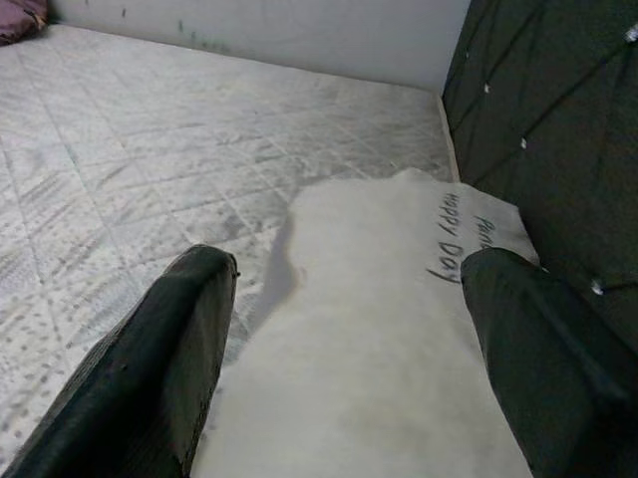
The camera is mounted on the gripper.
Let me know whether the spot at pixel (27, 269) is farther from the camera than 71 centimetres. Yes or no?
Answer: No.
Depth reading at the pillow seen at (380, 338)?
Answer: About 31.0 centimetres.
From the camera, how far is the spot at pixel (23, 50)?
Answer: About 111.5 centimetres.
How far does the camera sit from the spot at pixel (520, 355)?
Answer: About 7.8 centimetres.
